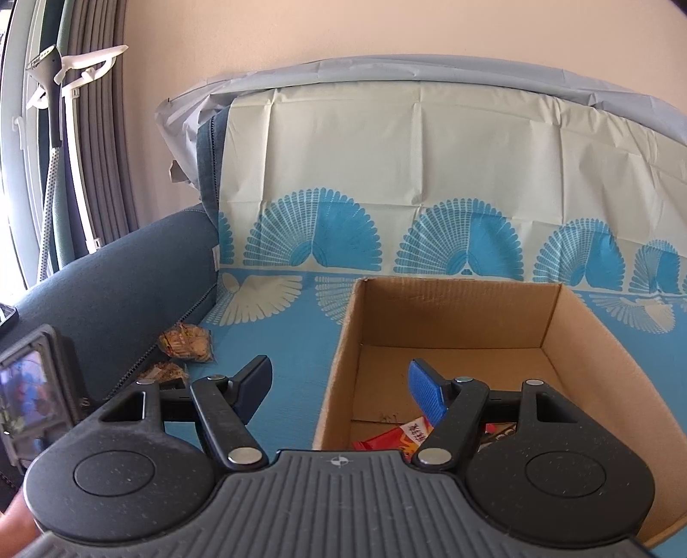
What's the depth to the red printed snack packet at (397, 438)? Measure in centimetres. About 27.8 centimetres.
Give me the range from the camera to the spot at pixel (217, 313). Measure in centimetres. Around 56.3 centimetres.
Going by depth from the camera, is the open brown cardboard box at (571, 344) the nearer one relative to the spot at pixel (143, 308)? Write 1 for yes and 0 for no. 1
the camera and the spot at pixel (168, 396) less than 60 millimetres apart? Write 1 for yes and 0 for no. 0
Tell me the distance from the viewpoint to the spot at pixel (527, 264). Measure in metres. That's 0.594 metres.
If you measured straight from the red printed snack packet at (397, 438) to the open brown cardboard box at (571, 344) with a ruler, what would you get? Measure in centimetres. Roughly 25.0 centimetres in a straight line.
